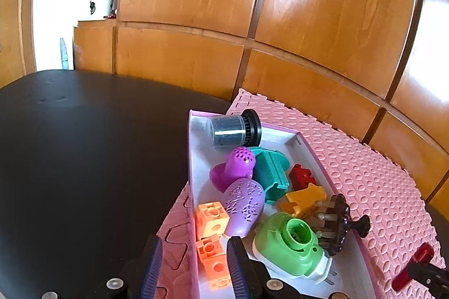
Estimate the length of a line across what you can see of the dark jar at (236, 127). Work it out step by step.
Real size ≈ 6.6 cm
Endpoints: (210, 129), (261, 127)
Size in the image = sqrt((261 - 210)^2 + (129 - 127)^2) = 51 px
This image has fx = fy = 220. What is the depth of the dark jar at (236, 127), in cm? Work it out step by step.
Distance = focal length * real size / size in the image = 220 * 6.6 / 51 = 28.5 cm
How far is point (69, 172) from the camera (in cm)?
27.0
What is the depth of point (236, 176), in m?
0.24
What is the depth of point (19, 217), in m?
0.21
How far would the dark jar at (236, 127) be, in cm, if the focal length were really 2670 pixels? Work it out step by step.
Distance = focal length * real size / size in the image = 2670 * 6.6 / 51 = 345.5 cm
